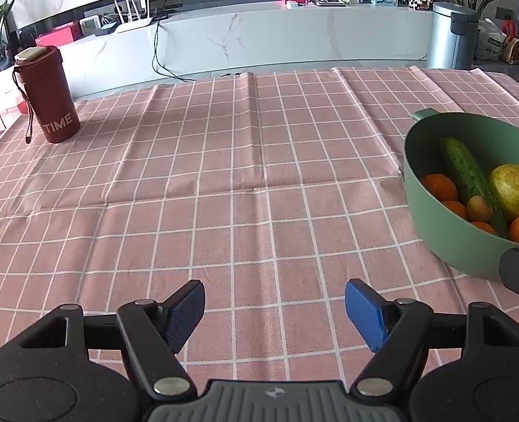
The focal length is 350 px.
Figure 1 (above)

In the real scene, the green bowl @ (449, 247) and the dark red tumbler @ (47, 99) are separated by 59 centimetres, point to point.
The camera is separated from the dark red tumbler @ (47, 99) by 47 centimetres.
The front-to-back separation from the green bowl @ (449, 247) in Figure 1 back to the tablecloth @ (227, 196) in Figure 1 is 13 centimetres.
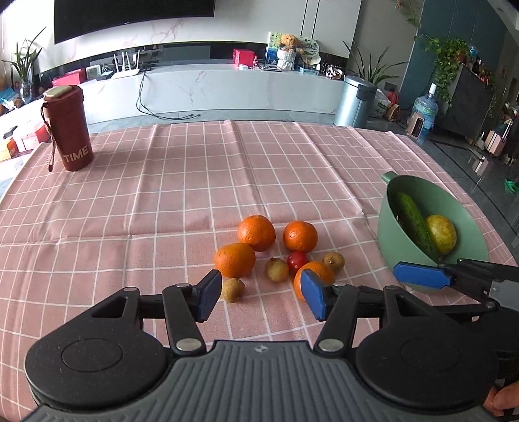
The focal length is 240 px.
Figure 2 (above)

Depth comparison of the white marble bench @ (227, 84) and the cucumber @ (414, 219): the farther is the white marble bench.
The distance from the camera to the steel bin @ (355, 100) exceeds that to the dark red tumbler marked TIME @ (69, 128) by 115 centimetres.
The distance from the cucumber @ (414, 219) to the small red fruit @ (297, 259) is 19 centimetres.
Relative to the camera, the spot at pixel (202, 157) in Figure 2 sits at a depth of 43 centimetres.
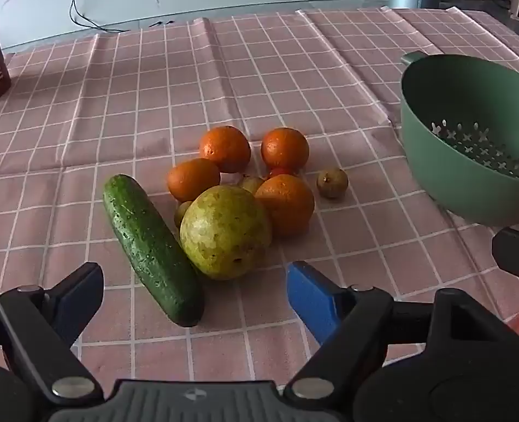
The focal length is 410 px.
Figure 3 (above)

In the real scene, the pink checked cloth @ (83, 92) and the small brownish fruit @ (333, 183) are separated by 34 centimetres, point to point.
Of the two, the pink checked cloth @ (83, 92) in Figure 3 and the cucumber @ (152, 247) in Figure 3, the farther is the pink checked cloth.
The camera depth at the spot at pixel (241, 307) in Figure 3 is 29 centimetres.
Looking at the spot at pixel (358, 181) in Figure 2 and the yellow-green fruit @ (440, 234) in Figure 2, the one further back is the spot at pixel (358, 181) in Figure 2.
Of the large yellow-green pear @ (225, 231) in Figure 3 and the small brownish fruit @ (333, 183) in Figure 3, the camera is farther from the small brownish fruit.
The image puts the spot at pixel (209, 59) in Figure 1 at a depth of 168 centimetres.
